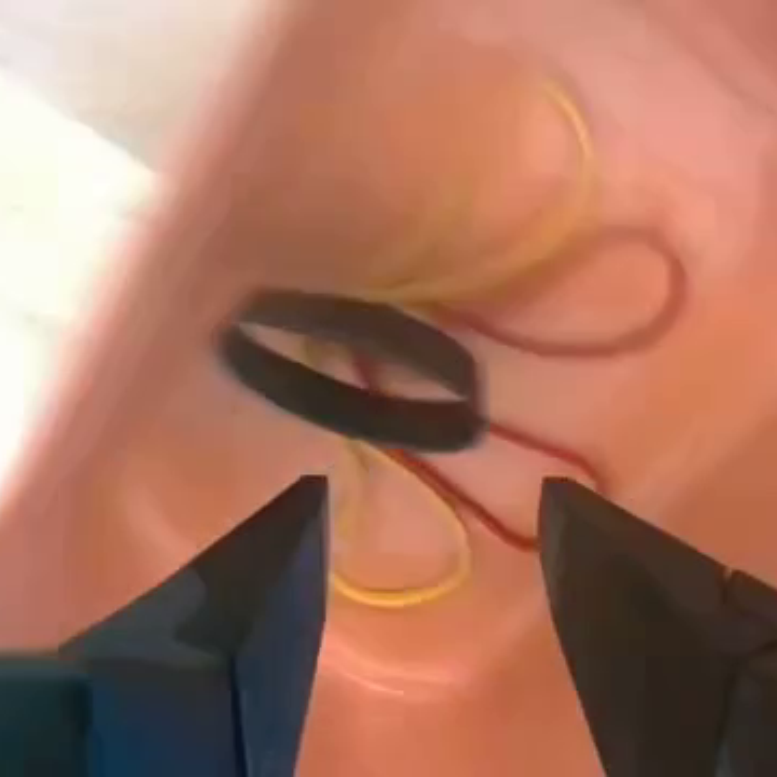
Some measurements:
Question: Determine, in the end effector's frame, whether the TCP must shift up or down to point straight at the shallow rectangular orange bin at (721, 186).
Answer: Up.

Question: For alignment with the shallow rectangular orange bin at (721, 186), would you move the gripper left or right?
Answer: Right.

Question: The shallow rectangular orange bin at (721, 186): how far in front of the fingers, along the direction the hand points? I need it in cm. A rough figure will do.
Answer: 5 centimeters.

